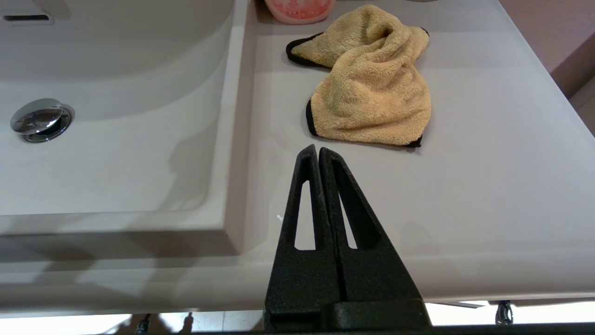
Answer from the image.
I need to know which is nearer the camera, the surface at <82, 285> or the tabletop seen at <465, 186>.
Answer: the surface at <82, 285>
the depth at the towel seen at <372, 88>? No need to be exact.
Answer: Maybe 0.31 metres.
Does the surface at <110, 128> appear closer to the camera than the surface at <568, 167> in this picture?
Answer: no
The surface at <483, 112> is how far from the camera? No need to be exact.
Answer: Roughly 0.33 metres.
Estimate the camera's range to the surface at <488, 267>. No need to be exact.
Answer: Approximately 0.25 metres.
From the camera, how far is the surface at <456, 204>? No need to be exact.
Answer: The surface at <456, 204> sits about 0.28 metres away.
